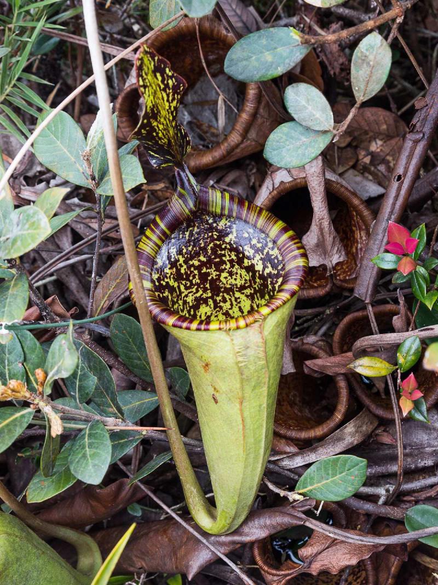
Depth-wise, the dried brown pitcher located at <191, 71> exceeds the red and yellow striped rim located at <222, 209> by 11.5 cm.
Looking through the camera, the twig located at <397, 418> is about 43.4 cm away.
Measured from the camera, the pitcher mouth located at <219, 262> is 43.9 cm away.
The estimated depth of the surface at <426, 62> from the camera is 54.4 cm.
